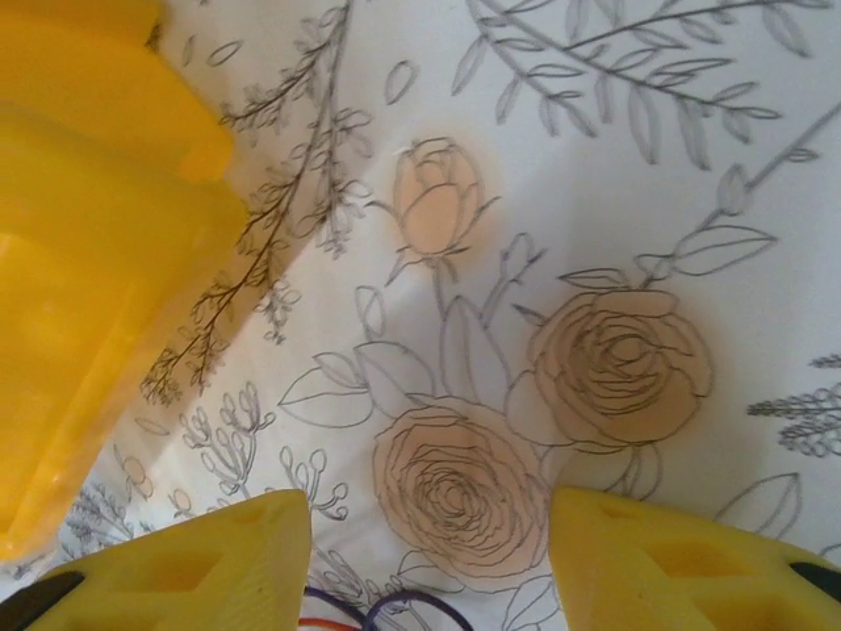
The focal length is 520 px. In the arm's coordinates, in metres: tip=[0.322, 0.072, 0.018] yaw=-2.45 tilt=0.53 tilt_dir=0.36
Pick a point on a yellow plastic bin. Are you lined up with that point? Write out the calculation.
Yellow plastic bin: at (118, 213)
Where the gripper would land: (451, 486)
Offset right in the image ~ -0.036 m
Offset up in the image ~ 0.054 m
Image right, in the arm's axes = (cos(yaw), sin(yaw)) = (cos(-2.45), sin(-2.45)) = (-0.770, -0.638)
Image up, in the arm's axes = (-sin(yaw), cos(yaw)) = (0.638, -0.770)
Move = offset right * image right + offset up * image up = -0.036 * (-0.770, -0.638) + 0.054 * (0.638, -0.770) = (0.062, -0.019) m
Goal = tip + move = (0.322, 0.072) + (0.062, -0.019) = (0.384, 0.053) m
Length of the move = sqrt(0.062**2 + (-0.019)**2) = 0.065 m
Lined up (within 0.02 m)? 0.065 >= 0.02, so no
